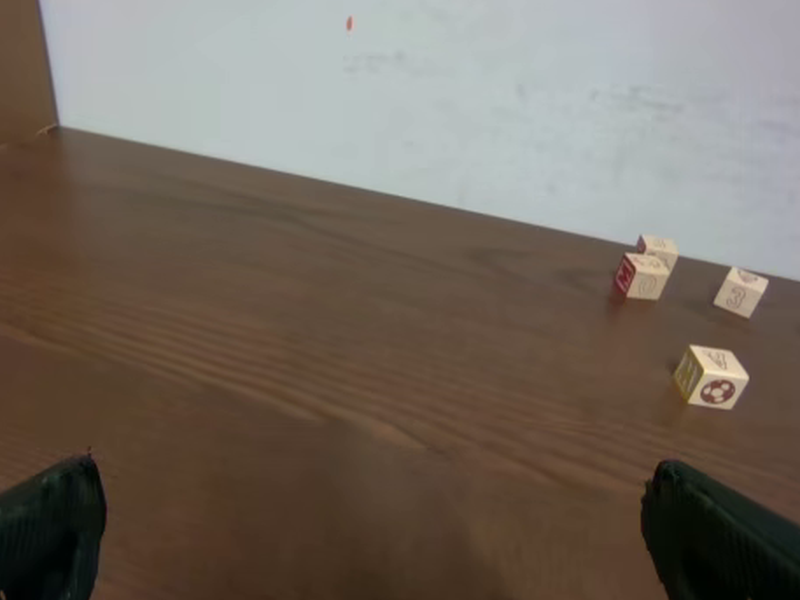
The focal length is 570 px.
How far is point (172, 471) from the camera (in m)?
0.294
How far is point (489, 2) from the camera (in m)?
0.516
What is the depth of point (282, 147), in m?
0.636
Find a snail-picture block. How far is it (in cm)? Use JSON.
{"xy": [711, 376], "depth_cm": 37.2}
